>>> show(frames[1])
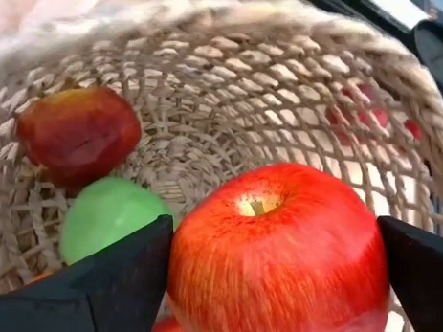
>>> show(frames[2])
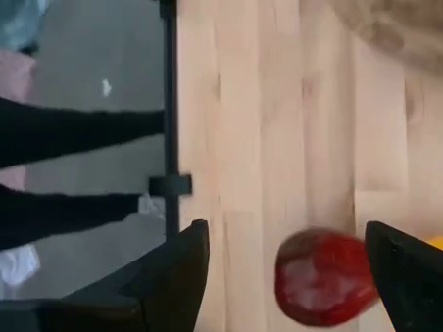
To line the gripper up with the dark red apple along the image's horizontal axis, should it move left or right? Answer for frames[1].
Left

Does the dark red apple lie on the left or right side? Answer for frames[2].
Right

